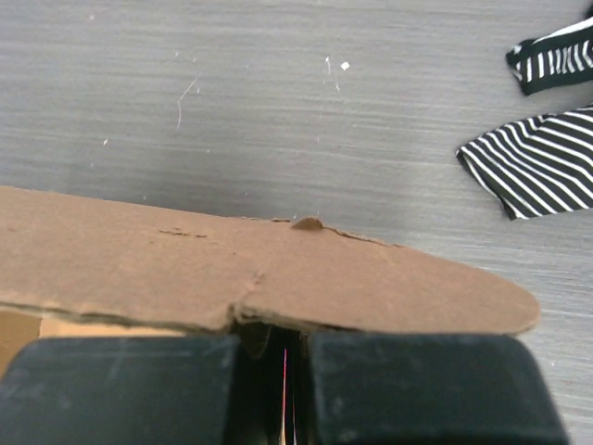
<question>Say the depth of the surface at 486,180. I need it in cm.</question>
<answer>34</answer>
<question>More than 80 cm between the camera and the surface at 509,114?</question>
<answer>no</answer>
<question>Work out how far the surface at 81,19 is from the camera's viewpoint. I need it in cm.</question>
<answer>40</answer>
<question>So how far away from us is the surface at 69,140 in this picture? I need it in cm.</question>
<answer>38</answer>
